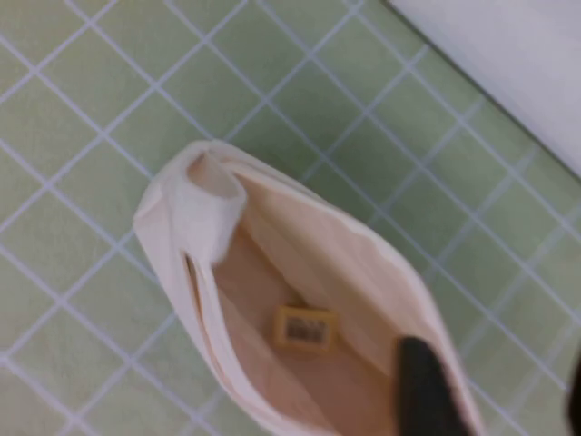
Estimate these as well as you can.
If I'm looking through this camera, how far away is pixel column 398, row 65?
29.5 centimetres.
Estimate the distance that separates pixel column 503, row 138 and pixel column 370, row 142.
7.9 centimetres.
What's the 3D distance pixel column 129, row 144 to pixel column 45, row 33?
6.3 centimetres.
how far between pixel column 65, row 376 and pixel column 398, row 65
22.5 centimetres.
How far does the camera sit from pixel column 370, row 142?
28.6 centimetres.
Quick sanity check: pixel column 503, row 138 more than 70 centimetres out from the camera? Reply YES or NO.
NO.
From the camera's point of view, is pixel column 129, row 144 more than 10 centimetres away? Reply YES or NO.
YES.
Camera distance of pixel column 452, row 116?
29.9 centimetres.
